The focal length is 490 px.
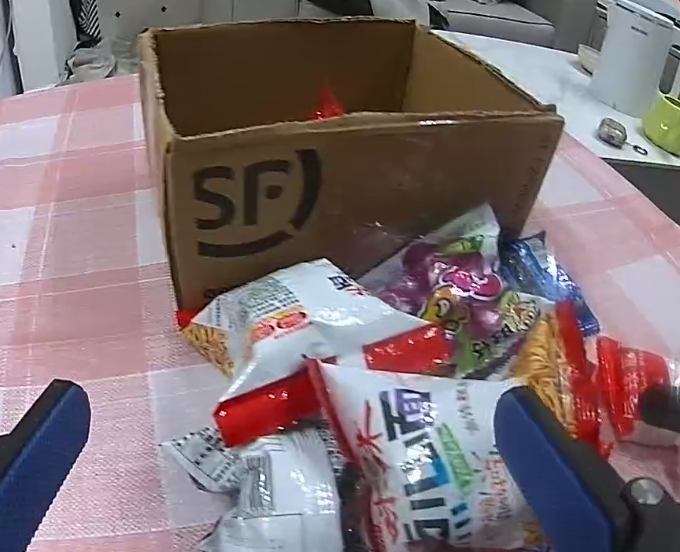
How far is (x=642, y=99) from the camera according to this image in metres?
1.119

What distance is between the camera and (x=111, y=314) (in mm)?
260

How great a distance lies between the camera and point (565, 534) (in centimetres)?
7.9

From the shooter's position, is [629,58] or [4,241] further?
[629,58]

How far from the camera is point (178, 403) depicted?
0.226 metres

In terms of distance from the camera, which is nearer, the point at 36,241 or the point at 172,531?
the point at 172,531

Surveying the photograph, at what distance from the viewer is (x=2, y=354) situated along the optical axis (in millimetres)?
224

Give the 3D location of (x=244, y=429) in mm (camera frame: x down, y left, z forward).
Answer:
(57, 34, 171)

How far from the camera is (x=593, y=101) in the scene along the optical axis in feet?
3.930

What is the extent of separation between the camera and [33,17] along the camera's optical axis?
4.824 feet

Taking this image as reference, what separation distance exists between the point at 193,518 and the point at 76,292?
0.159 metres

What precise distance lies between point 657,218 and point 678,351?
20.4 cm

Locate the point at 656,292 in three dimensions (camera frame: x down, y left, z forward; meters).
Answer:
(0.018, -0.271, 0.352)

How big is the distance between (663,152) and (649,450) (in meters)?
1.096

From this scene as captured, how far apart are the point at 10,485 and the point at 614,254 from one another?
44.0 centimetres

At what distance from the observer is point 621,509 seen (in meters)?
0.070

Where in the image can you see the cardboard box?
(351, 193)

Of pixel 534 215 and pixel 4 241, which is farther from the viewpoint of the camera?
pixel 534 215

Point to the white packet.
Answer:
(430,476)
